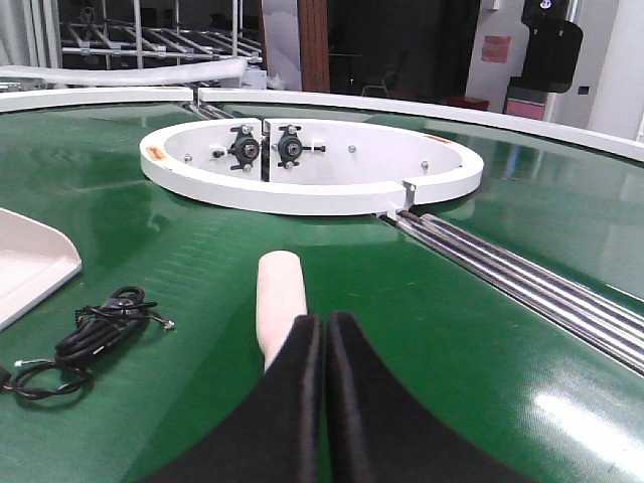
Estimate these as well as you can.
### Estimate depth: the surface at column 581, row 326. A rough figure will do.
Roughly 0.48 m.

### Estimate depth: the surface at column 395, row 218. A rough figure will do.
Roughly 0.72 m.

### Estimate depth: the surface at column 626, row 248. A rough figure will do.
Roughly 0.69 m.

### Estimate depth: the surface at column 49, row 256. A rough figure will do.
Roughly 0.51 m.

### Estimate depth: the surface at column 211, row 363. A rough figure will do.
Roughly 0.40 m.

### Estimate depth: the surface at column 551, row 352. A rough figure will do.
Roughly 0.44 m.

